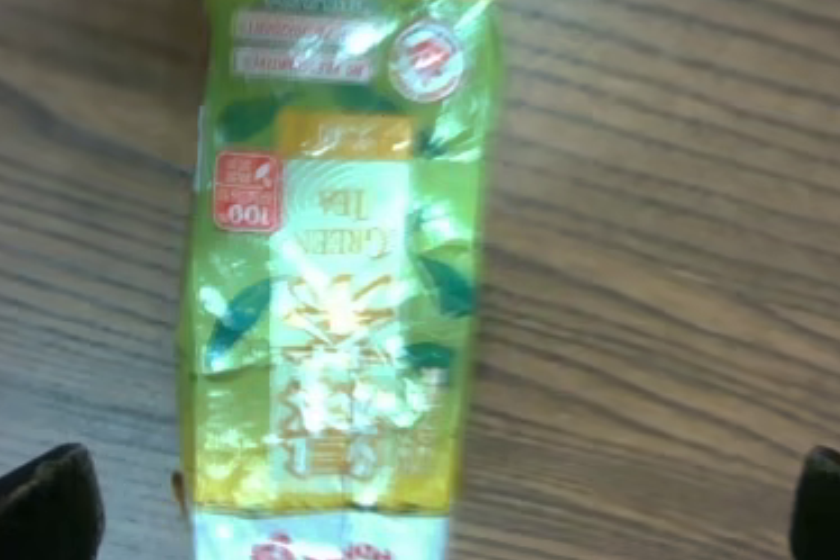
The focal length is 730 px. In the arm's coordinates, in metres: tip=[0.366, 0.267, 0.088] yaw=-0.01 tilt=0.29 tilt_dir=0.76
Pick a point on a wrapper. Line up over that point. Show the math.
Wrapper: at (351, 102)
Spot straight below the gripper: (393, 352)
Error right in the picture ≈ -0.007 m
Error up in the picture ≈ 0.047 m
Picture right, in the arm's axes = (cos(yaw), sin(yaw)) = (cos(-0.01), sin(-0.01)) = (1.000, -0.010)
Picture up, in the arm's axes = (-sin(yaw), cos(yaw)) = (0.010, 1.000)
Move = error right × picture right + error up × picture up = -0.007 × (1.000, -0.010) + 0.047 × (0.010, 1.000) = (-0.007, 0.047) m
New position = tip + move = (0.366, 0.267) + (-0.007, 0.047) = (0.359, 0.314) m
Length of the move = √((-0.007)² + 0.047²) = 0.048 m
Lined up already (within 0.02 m)? 0.048 ≥ 0.02, so no
